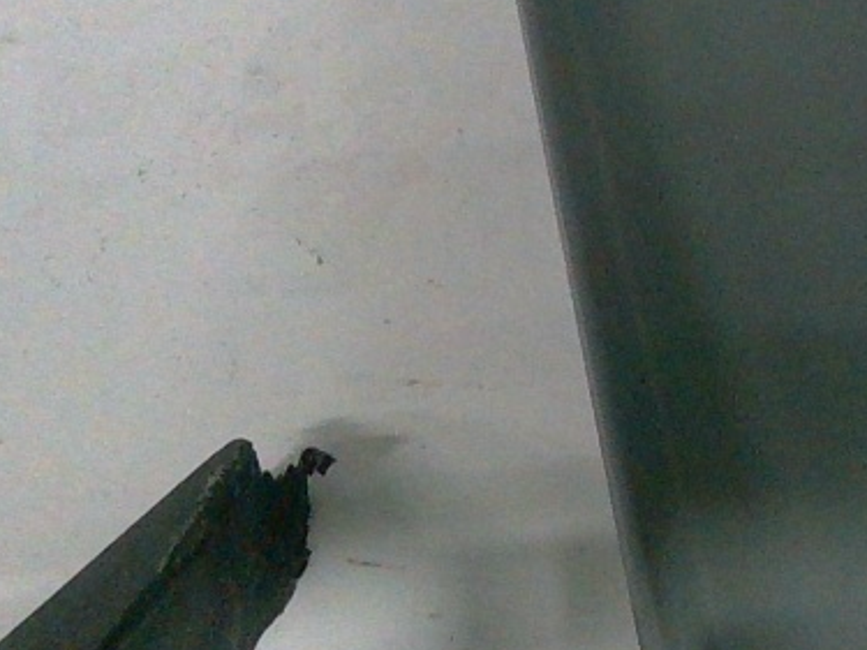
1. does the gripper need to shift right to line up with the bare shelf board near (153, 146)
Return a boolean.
False
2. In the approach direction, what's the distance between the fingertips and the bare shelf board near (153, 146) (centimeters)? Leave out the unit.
4.3
